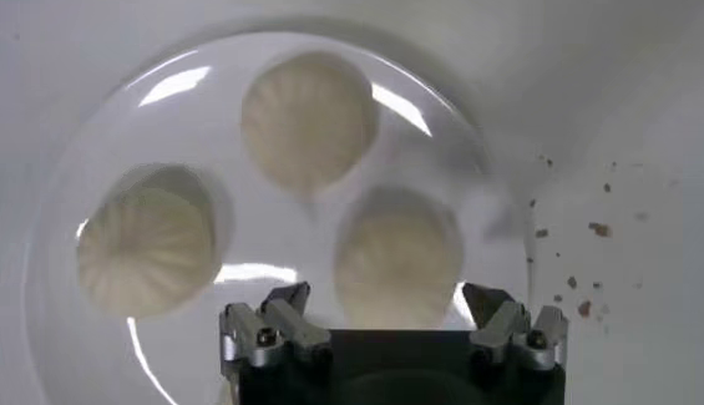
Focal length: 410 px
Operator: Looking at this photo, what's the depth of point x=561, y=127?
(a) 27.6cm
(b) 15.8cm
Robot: a
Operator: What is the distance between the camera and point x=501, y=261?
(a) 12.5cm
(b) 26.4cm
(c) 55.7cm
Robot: b
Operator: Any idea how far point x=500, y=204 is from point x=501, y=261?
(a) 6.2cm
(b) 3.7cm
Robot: b
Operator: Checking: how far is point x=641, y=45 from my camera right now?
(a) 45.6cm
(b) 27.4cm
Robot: b
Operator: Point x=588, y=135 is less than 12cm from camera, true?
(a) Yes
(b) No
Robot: b
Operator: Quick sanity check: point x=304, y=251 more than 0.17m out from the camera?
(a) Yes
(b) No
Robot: a
